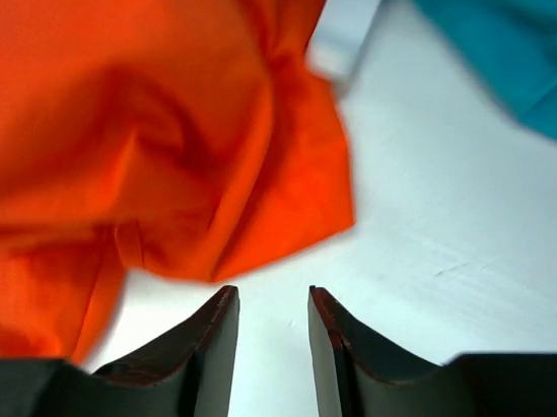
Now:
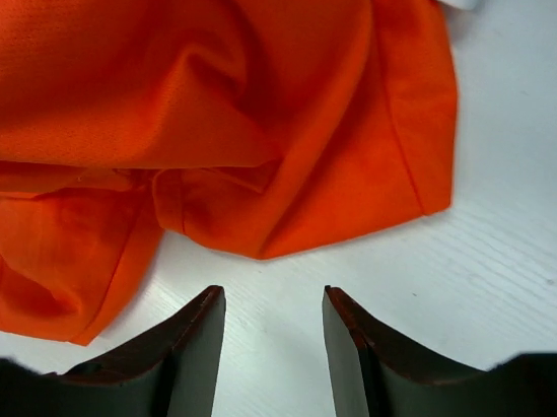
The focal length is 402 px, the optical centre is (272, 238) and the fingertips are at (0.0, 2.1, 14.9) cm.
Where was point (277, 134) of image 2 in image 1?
[212, 183]
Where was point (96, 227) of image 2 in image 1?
[66, 275]
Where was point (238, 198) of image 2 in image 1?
[186, 237]
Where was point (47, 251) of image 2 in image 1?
[22, 300]
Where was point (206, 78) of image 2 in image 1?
[151, 149]
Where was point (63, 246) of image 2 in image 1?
[37, 294]
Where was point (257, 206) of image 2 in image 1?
[203, 241]
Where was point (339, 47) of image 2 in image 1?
[251, 116]
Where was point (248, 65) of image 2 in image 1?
[183, 135]
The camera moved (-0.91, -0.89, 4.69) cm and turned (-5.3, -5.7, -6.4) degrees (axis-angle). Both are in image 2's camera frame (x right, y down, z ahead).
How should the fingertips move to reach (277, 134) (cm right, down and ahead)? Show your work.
Same point in image 1: (212, 183)
Lens distortion: small
Without the rotation = (212, 183) rotated by (5.3, 5.7, 6.4) degrees = (260, 141)
Disparity in x = 260 - 277 = -17 px
Pixels from centre = 260 - 272 = -12 px
Depth = (focal length * move right - pixels from centre * move ahead) / disparity = (402 * (-0.91) - (-12) * 4.69) / (-17) = (-365.82 - (-56.28)) / (-17) = -309.54 / (-17) = 18.2 cm
Right of the camera = (x - centre x) * depth / focal length = (277 - 272) * 18.2 / 402 = 0.2 cm
Down from the camera = (y - centre y) * depth / focal length = (134 - 238) * 18.2 / 402 = -4.7 cm
Offset = (right, down, depth) - fingertips = (0.2, -4.7, 18.2) - (0.0, 2.1, 14.9) = (0.2, -6.8, 3.3) cm
Between the fingers? no
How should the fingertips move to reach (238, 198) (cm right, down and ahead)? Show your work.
Same point in image 1: (186, 237)
Lens distortion: small
Without the rotation = (186, 237) rotated by (5.3, 5.7, 6.4) degrees = (229, 193)
Disparity in x = 229 - 238 = -9 px, too small to triangulate
Estimated depth ~ 20.6 cm
Right of the camera = (x - centre x) * depth / focal length = (238 - 272) * 20.6 / 402 = -1.7 cm
Down from the camera = (y - centre y) * depth / focal length = (198 - 238) * 20.6 / 402 = -2.0 cm
Offset = (right, down, depth) - fingertips = (-1.7, -2.0, 20.6) - (0.0, 2.1, 14.9) = (-1.7, -4.1, 5.7) cm
Between the fingers? no
